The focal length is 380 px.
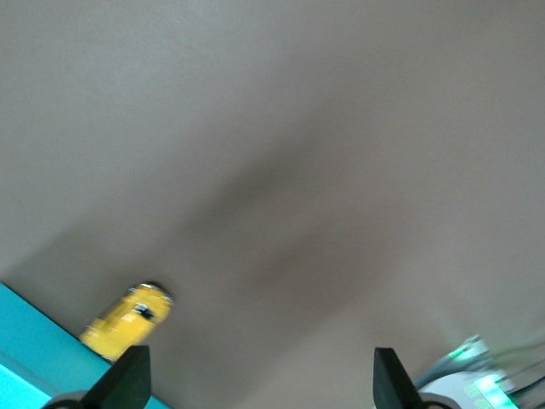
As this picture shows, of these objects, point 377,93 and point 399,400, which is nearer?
point 399,400

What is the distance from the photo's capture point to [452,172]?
46.9 cm

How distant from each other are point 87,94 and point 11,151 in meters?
0.093

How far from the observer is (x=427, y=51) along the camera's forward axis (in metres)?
0.417

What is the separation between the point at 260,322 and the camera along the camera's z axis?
49.1 cm

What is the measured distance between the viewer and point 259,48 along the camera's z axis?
0.387 meters

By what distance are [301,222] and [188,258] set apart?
140 millimetres

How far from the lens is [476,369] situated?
571 millimetres

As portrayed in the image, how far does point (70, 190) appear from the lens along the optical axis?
1.307 ft

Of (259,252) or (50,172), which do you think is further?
(259,252)

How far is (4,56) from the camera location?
13.80 inches

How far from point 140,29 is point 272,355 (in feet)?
1.374

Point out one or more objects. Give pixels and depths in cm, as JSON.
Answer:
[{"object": "car", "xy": [129, 317], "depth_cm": 41.3}]

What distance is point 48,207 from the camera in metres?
0.399

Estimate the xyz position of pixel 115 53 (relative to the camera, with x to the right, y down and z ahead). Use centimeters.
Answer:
(-14.9, -14.4, 36.7)

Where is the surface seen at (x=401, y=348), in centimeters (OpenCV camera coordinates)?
(19.0, 21.2, 54.1)

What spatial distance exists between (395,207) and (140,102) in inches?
12.51

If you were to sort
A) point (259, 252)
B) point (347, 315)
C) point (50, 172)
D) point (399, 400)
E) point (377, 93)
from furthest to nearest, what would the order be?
point (347, 315), point (259, 252), point (377, 93), point (50, 172), point (399, 400)
